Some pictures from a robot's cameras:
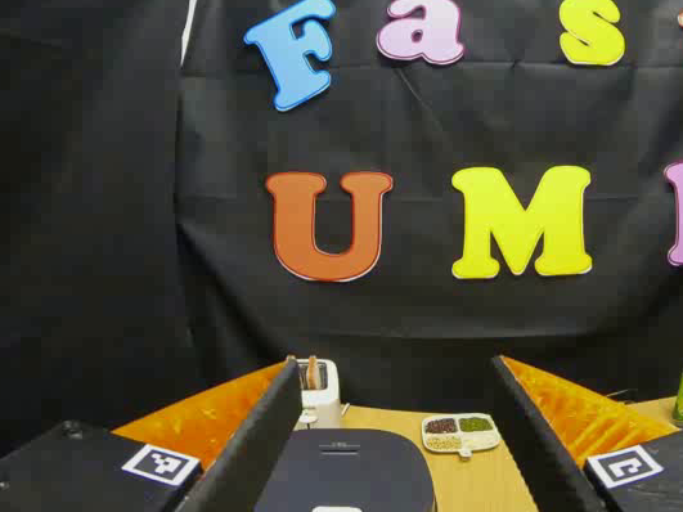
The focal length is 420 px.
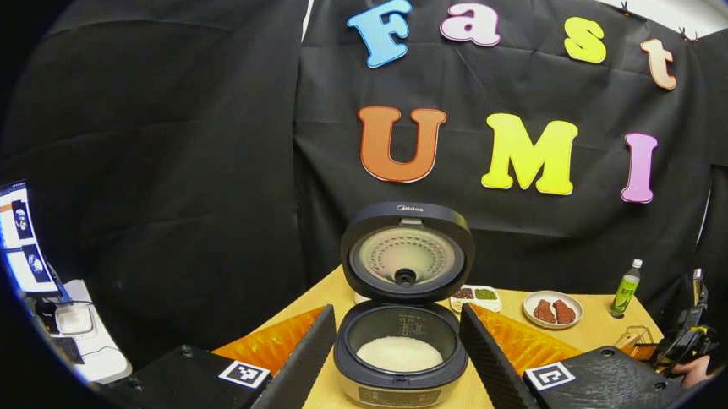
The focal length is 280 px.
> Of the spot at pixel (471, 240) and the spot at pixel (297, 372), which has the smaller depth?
the spot at pixel (297, 372)
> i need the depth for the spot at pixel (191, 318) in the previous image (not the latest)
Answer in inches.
roughly 42.0 inches
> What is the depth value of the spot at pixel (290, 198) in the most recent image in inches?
roughly 40.5 inches
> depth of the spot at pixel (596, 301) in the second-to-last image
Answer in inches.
roughly 32.1 inches
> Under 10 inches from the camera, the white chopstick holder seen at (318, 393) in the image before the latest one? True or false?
false
